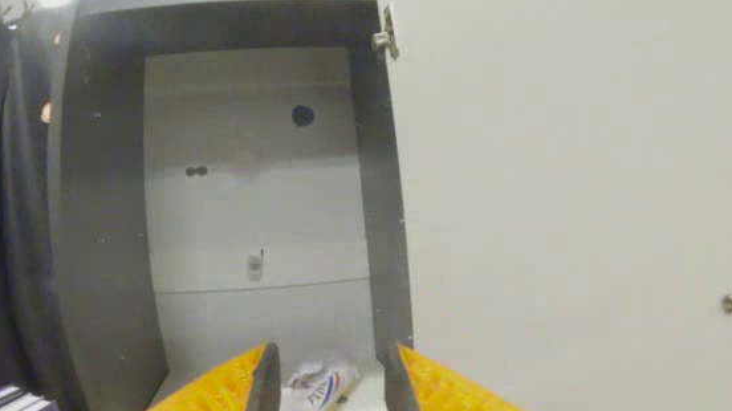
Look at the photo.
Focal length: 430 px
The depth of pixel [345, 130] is 27.7 in.
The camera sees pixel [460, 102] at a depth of 12.4 in.
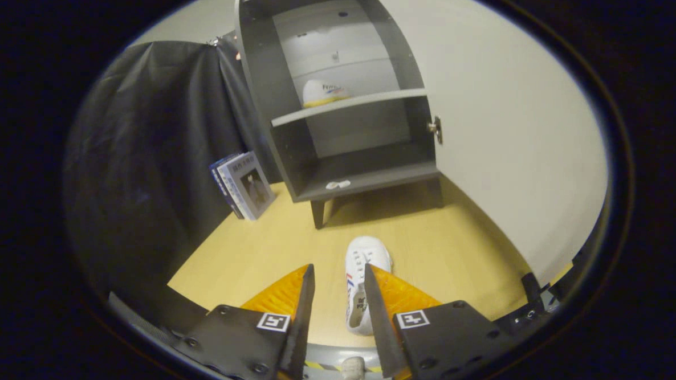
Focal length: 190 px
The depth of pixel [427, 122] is 15.3 in.
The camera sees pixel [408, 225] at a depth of 16.8 in.
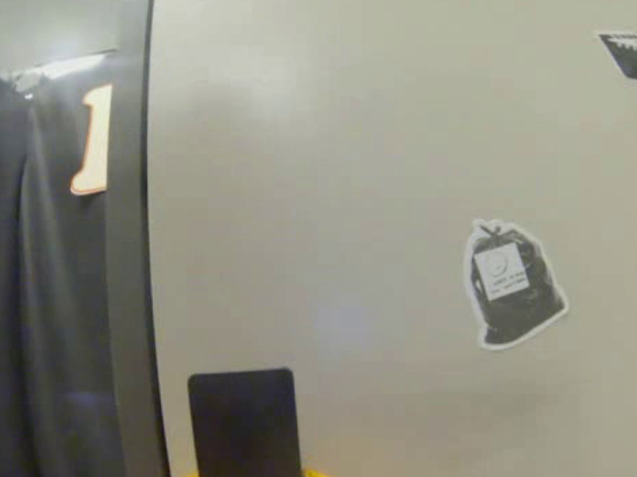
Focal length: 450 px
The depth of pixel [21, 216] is 31.2 in.
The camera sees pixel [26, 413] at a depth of 24.6 in.
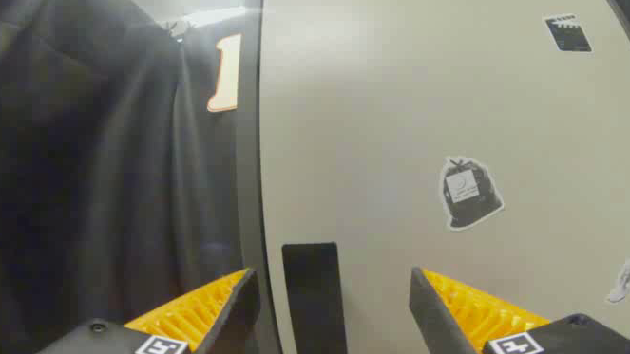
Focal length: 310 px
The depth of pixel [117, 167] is 27.3 in.
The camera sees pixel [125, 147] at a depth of 28.6 in.
